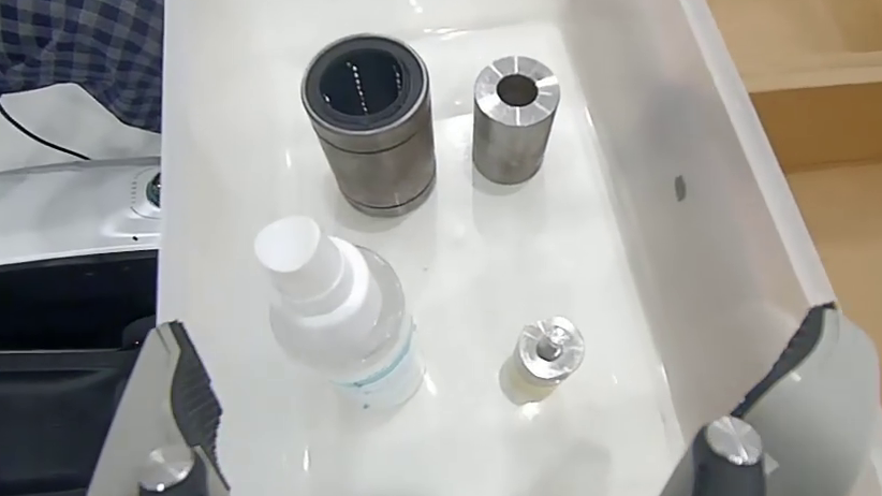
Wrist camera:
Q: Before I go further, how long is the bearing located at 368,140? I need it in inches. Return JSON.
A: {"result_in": 3.1}
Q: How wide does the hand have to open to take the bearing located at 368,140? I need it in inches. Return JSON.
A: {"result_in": 1.9}
